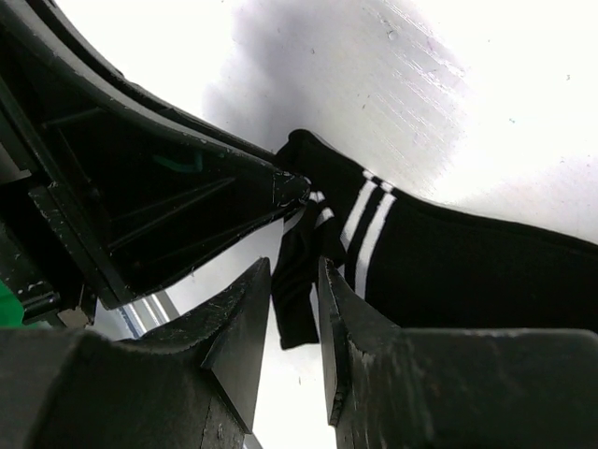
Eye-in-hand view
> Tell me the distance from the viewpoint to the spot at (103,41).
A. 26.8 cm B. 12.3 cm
A. 26.8 cm
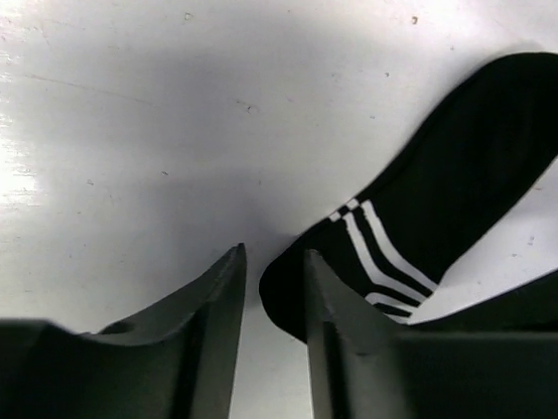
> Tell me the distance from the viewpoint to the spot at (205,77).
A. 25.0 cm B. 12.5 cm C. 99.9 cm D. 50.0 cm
B. 12.5 cm
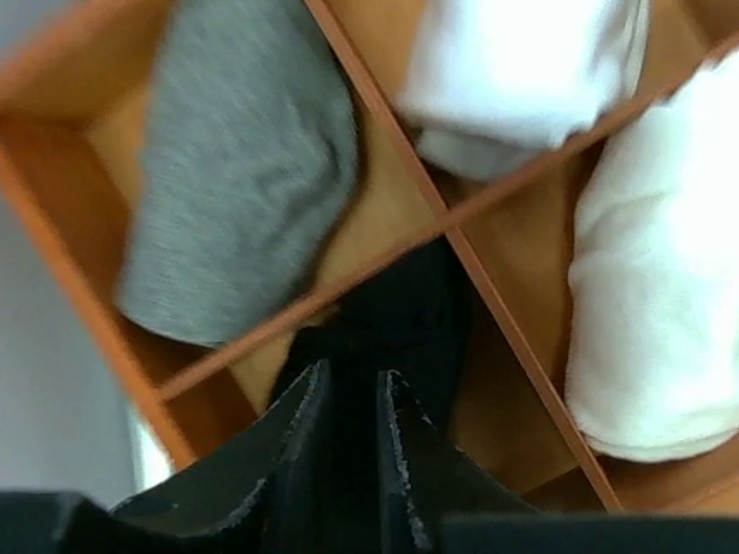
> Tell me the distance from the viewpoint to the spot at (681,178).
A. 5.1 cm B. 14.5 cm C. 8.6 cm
B. 14.5 cm
